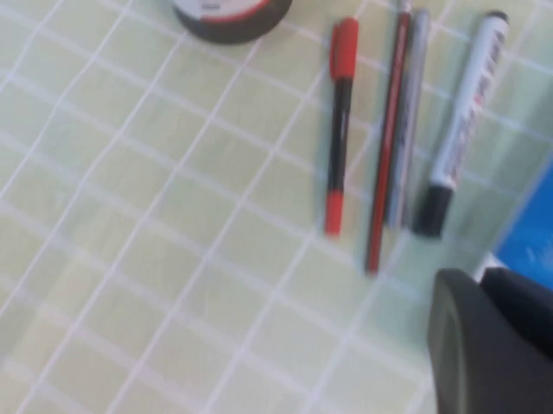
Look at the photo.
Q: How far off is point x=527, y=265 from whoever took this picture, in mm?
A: ~265 mm
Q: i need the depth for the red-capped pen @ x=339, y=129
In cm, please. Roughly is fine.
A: ~32 cm
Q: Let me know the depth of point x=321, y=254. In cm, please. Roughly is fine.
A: ~31 cm
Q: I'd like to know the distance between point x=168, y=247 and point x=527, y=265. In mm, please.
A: ~200 mm
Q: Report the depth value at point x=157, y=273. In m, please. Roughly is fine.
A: ~0.32 m
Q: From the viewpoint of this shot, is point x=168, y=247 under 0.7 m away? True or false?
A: true
